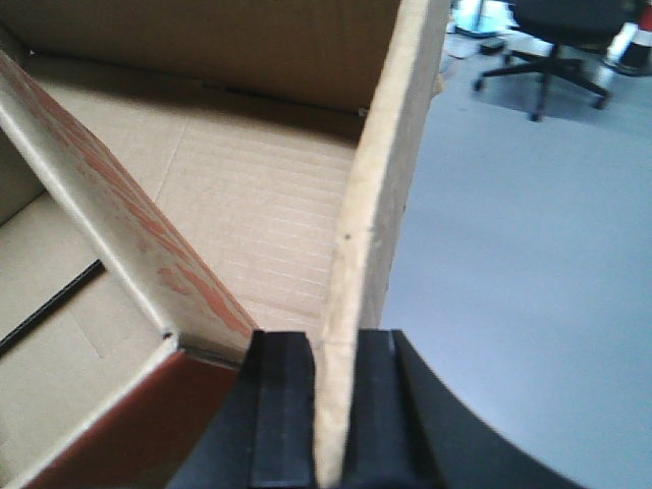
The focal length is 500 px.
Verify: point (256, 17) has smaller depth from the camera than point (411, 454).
no
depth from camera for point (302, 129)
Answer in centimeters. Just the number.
30.5
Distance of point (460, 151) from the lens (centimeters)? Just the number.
148.6
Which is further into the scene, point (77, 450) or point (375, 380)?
point (77, 450)
